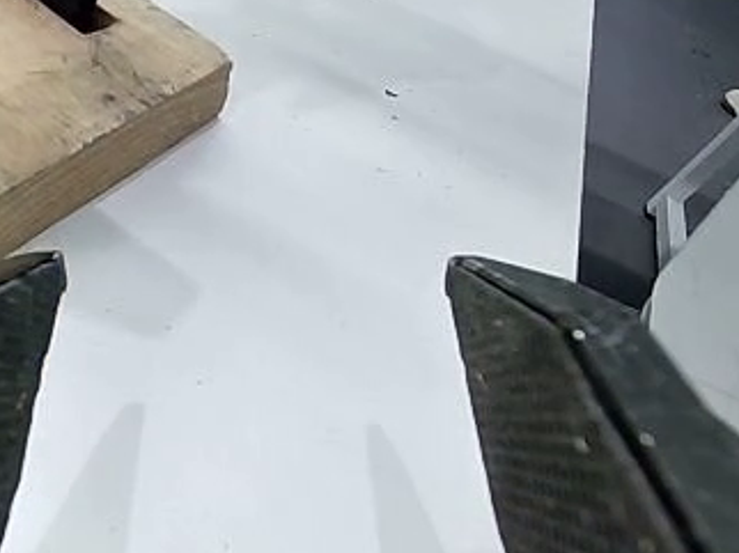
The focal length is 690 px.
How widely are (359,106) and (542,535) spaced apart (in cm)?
19.9

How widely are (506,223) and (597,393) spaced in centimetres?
18.2

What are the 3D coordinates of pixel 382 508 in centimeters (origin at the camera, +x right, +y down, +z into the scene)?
(0.2, 5.2, 16.1)

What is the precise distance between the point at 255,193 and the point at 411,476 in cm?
9.2

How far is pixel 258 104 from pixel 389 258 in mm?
72

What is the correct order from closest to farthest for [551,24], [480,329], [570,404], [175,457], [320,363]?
[570,404] → [480,329] → [175,457] → [320,363] → [551,24]

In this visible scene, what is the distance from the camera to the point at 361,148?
0.24 metres

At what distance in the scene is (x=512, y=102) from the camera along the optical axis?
296mm

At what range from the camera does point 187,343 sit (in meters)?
0.16

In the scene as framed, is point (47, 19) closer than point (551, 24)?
Yes

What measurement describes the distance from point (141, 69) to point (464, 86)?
148mm

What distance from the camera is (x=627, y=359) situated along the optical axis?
0.228 ft

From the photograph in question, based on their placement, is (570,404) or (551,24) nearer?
(570,404)

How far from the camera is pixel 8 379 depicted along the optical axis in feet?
0.26

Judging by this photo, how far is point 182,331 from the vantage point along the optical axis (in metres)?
0.17

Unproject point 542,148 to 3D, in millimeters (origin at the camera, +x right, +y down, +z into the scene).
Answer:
(67, -51, 282)

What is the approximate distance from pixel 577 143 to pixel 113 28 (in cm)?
18.9

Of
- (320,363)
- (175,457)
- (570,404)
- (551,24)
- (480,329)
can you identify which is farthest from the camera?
(551,24)

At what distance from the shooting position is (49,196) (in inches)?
6.24

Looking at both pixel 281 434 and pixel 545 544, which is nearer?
pixel 545 544

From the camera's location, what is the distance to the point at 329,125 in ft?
0.79

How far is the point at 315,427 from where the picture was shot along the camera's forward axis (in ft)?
0.55

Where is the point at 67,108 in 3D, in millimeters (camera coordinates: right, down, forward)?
(-76, -42, 164)
